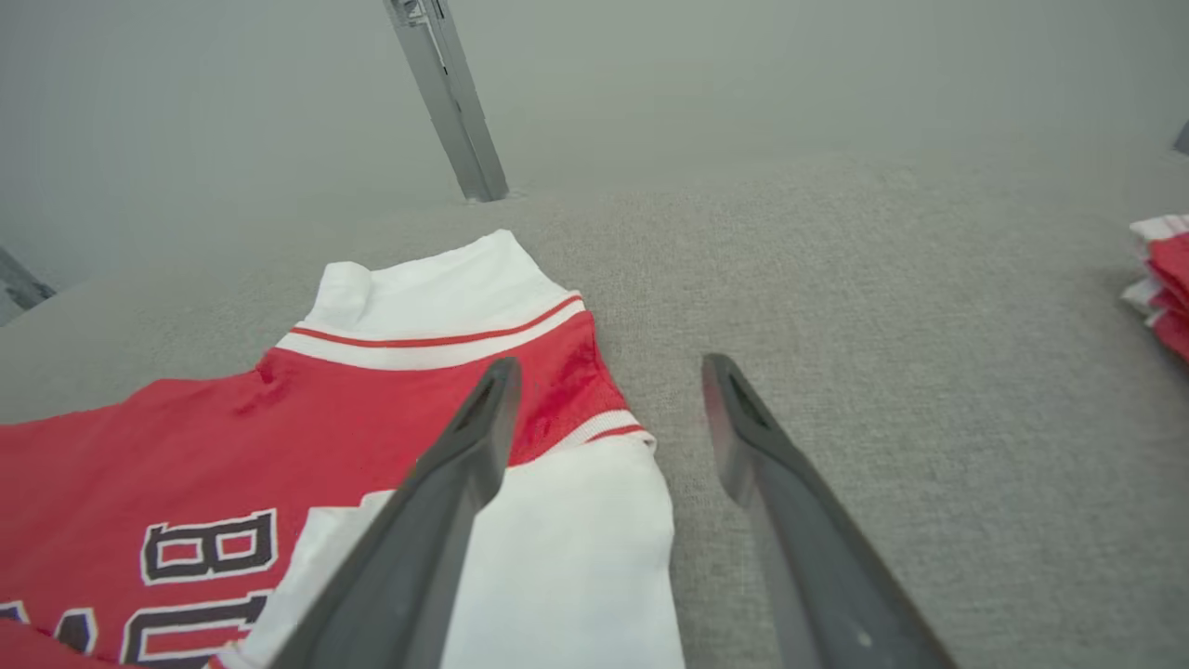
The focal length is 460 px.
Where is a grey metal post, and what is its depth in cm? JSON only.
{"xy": [423, 43], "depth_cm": 56.2}
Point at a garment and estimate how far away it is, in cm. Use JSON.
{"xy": [179, 491], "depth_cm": 19.7}
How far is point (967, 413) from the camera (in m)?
0.163
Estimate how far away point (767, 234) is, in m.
0.262
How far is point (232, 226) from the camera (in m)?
0.770
